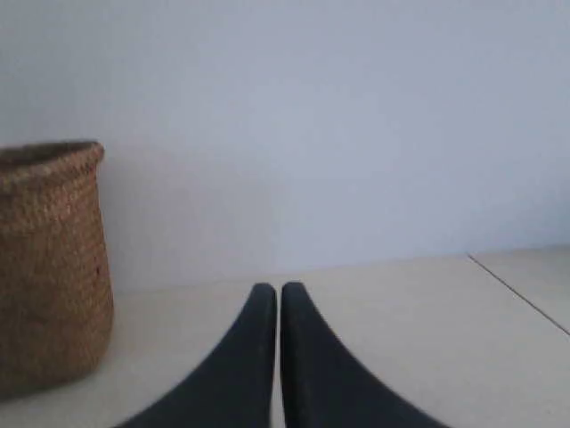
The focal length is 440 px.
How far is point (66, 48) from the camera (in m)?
0.58
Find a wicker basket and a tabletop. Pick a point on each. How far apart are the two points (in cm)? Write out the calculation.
Wicker basket: at (52, 259), depth ≈ 45.3 cm
Tabletop: at (521, 289), depth ≈ 60.4 cm
Offset across the image ≈ 56.3 cm
Depth offset = 60.4 − 45.3 = 15.1 cm
Distance = √(offset across the image² + depth offset²) = √(56.3² + 15.1²) = 58.3 cm
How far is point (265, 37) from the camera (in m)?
0.59
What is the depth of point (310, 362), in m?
0.08
